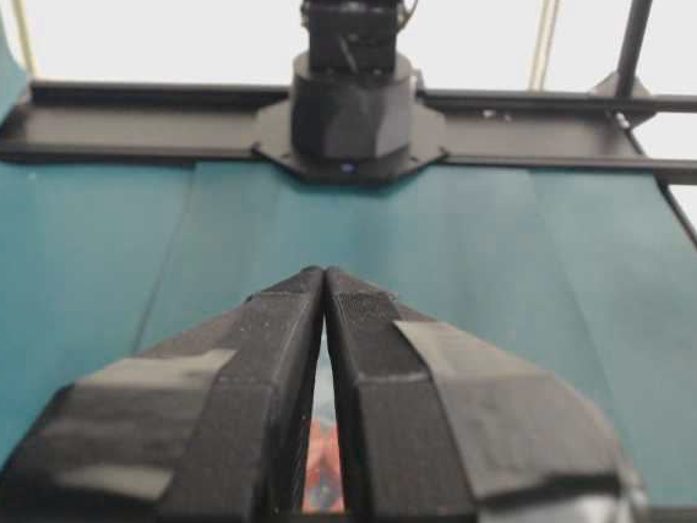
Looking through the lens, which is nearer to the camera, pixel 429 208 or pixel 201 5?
pixel 429 208

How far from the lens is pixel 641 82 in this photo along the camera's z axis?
97.2 cm

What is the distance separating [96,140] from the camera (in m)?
0.834

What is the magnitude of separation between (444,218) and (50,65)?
1.190 meters

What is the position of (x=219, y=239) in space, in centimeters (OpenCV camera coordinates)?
(-11.2, -1.9, 67.7)

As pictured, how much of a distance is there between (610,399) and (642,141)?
447 mm

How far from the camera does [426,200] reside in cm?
73.8

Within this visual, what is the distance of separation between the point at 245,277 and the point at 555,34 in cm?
112.3

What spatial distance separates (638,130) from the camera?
89.9 cm

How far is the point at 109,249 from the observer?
0.662 meters

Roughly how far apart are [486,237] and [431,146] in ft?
0.546

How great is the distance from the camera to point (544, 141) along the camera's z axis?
0.855 metres

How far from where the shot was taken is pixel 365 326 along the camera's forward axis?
0.103 meters

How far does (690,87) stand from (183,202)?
0.681 metres

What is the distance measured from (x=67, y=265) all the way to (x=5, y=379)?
0.140 metres

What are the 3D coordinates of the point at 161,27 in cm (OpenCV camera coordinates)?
(-37.4, -46.8, 154.5)

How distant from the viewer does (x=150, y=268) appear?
2.088 feet

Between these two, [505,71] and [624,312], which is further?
[505,71]

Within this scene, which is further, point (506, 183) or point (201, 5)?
point (201, 5)

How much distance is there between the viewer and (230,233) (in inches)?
26.96

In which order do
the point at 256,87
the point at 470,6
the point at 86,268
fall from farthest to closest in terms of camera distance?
the point at 470,6 > the point at 256,87 > the point at 86,268

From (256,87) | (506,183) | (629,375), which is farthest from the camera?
(256,87)

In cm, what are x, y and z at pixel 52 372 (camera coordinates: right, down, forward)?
(-20.2, 7.6, 53.0)
